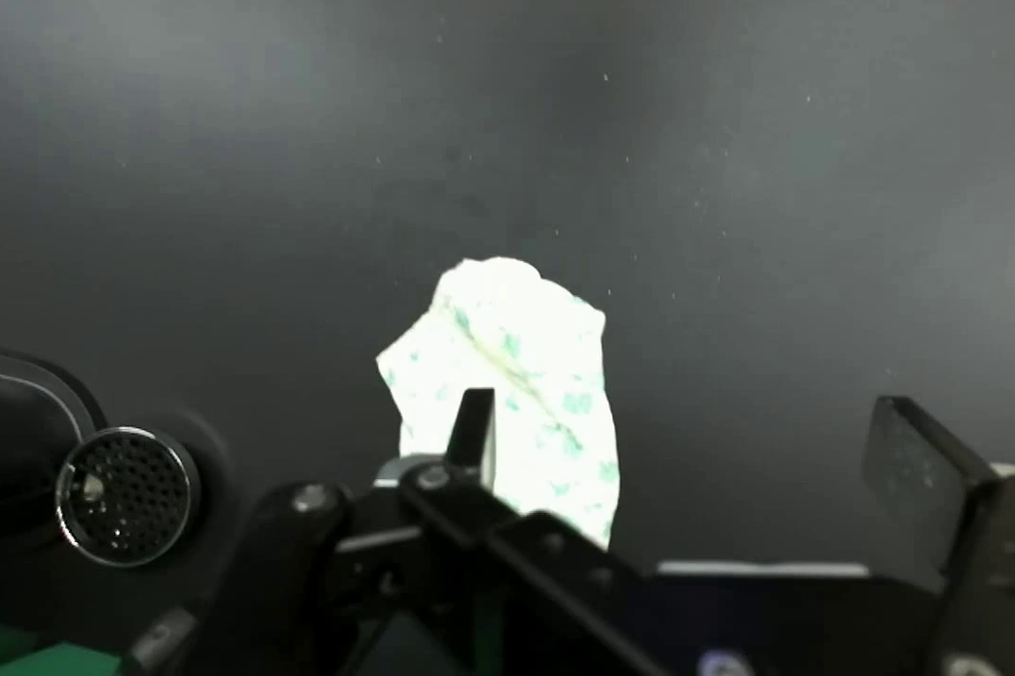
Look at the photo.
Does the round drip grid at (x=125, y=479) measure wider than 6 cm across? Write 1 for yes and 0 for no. 1
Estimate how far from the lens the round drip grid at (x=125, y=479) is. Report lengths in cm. The estimated depth of the round drip grid at (x=125, y=479) from the camera is 45.9 cm.
